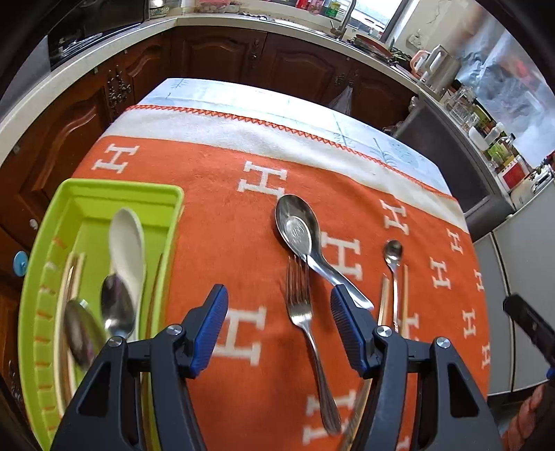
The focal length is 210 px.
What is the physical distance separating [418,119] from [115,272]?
1.12m

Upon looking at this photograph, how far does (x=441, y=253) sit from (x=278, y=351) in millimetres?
277

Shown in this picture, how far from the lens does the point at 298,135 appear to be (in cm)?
27.1

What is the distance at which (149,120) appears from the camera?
8.56 inches

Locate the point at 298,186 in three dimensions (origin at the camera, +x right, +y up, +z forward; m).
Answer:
(0.023, 0.052, 0.224)

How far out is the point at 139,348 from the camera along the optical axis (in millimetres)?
65

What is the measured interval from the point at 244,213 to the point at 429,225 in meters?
0.28

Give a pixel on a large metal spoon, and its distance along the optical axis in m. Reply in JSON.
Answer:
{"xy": [298, 229], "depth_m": 0.191}

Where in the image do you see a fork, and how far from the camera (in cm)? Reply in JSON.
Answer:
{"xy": [305, 313], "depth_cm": 16.1}

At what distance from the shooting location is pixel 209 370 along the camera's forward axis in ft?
0.40

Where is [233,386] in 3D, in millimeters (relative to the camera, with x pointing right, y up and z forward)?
(-30, -107, 122)

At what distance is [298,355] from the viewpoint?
0.14 meters

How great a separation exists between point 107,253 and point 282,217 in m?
0.16

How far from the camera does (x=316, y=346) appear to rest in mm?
151

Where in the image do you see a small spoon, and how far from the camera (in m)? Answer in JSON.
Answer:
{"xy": [393, 253], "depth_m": 0.211}

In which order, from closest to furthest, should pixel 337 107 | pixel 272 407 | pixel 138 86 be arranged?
1. pixel 272 407
2. pixel 138 86
3. pixel 337 107

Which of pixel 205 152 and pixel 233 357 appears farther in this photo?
pixel 205 152

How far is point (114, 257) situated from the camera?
0.12 metres

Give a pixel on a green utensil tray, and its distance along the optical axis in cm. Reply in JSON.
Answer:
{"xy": [104, 194], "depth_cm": 12.4}

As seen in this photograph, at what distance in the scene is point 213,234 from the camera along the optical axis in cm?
17.3

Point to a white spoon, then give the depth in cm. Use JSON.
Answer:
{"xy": [126, 238], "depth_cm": 12.0}

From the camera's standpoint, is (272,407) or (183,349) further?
(272,407)
